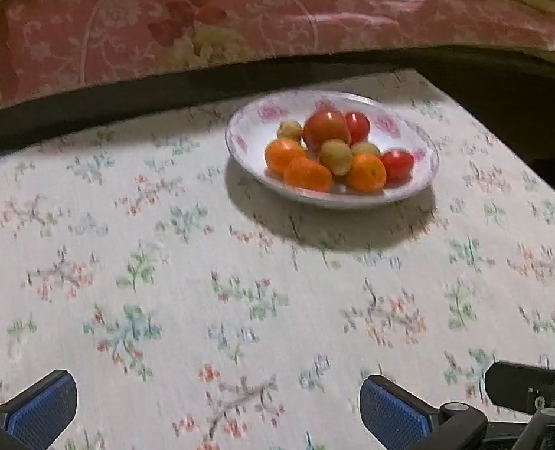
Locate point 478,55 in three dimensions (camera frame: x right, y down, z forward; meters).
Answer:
(0.280, -0.239, 0.535)

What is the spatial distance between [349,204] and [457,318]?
4.26 inches

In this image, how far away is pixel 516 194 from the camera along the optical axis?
38.7 cm

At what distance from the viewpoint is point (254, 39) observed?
43.6 cm

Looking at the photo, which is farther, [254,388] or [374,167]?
[374,167]

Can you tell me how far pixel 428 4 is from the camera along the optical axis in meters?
0.470

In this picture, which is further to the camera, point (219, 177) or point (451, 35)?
point (451, 35)

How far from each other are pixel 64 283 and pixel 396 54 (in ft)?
1.453

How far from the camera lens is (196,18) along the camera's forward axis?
1.351ft

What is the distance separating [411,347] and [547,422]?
0.597 feet

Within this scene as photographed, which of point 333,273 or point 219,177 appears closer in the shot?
point 333,273

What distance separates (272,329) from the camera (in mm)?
259

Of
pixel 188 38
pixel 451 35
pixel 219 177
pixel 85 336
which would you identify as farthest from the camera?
pixel 451 35

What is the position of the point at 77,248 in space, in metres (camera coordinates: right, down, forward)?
(-0.145, 0.015, 0.299)

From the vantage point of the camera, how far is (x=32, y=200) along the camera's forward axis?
34.0 cm

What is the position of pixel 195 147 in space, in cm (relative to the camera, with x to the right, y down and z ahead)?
(-7.6, -7.5, 41.2)

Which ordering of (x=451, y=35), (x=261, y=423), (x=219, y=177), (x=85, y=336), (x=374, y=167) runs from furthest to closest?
(x=451, y=35), (x=219, y=177), (x=374, y=167), (x=85, y=336), (x=261, y=423)

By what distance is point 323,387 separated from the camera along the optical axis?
23.0 centimetres

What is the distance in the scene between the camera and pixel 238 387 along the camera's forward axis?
0.226 meters

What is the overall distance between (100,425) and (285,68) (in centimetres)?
39.8

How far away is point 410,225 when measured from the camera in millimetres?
343

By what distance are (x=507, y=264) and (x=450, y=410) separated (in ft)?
0.855

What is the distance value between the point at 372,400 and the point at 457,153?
1.212 feet
